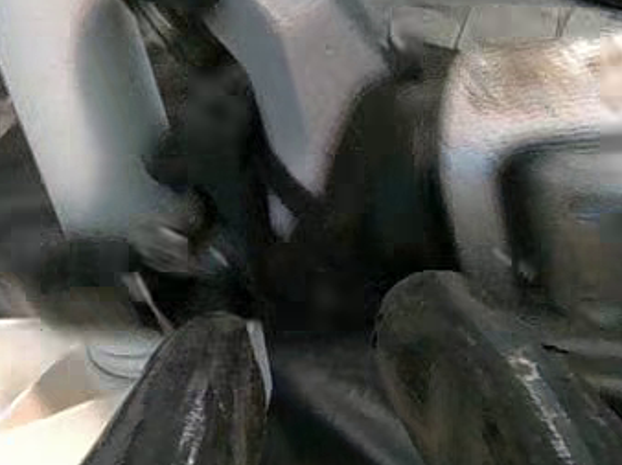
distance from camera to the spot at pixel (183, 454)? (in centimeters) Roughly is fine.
7 centimeters
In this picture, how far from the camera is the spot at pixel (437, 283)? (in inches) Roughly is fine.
4 inches
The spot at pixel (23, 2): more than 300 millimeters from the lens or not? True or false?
false
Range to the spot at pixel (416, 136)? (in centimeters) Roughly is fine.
16 centimeters
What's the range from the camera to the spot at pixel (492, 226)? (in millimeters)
156 millimeters
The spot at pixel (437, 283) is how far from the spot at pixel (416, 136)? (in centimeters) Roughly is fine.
7 centimeters
